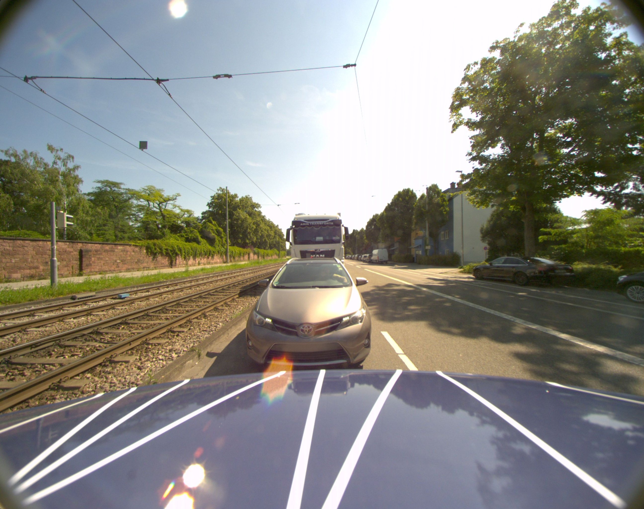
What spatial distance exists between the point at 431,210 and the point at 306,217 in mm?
24891

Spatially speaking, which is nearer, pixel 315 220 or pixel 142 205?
pixel 315 220

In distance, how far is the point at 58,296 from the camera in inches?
296

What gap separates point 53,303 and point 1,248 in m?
6.85

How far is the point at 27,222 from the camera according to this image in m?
23.4

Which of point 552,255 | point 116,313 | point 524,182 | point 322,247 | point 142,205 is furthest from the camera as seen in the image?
point 142,205

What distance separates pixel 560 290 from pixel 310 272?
1240 cm

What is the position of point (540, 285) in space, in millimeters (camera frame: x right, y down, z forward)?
(11423, 1493, 11890)

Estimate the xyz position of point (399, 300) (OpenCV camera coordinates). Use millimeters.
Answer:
(2672, 1500, 7901)

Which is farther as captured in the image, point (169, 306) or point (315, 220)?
point (315, 220)

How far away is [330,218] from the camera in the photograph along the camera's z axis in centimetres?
1049

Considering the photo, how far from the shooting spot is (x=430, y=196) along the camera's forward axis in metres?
30.9

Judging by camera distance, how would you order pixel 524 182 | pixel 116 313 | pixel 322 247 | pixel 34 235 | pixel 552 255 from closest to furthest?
pixel 116 313 → pixel 322 247 → pixel 524 182 → pixel 552 255 → pixel 34 235

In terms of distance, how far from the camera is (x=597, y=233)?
560 inches

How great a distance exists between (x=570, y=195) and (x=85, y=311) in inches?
951

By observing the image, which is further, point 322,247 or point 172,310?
point 322,247

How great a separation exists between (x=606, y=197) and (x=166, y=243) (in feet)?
139

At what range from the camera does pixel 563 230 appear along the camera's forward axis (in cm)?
1614

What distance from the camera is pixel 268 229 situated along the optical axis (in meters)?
74.2

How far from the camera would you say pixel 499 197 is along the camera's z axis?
14.6 metres

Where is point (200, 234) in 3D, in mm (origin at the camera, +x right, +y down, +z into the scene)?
(-16133, -2939, 29690)

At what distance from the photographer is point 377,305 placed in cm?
714

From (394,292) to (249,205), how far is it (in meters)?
50.1
